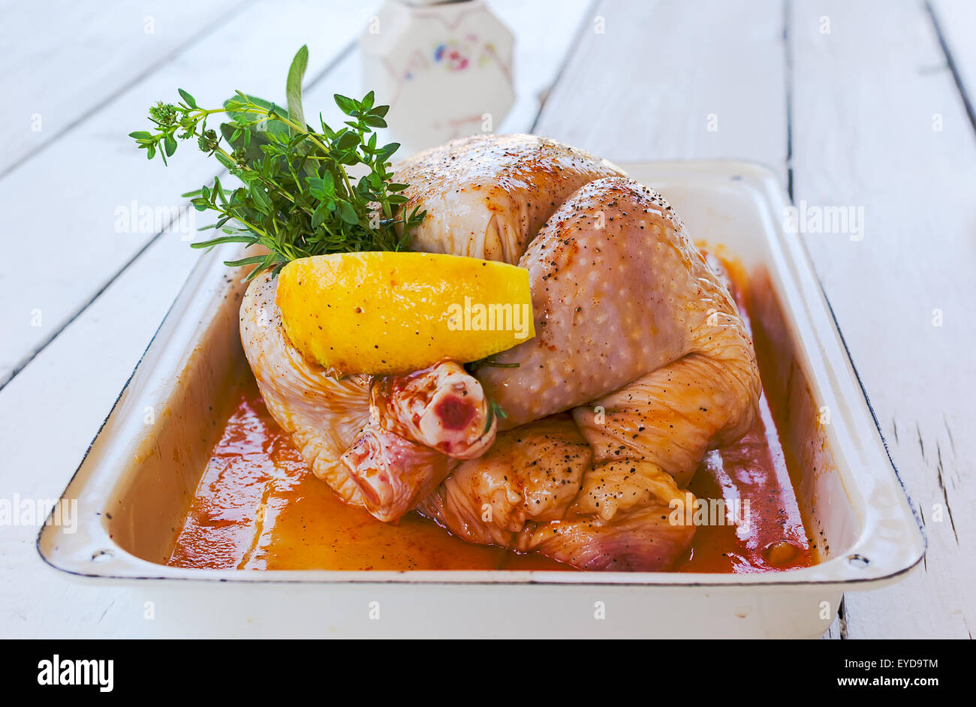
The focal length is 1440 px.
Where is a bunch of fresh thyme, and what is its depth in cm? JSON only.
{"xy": [291, 175], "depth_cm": 42.3}
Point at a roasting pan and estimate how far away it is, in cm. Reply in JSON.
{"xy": [501, 605], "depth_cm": 37.5}
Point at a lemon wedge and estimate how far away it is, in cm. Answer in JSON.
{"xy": [401, 310], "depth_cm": 39.7}
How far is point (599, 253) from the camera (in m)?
0.42
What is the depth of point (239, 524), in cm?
44.4
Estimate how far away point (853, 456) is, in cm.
40.8
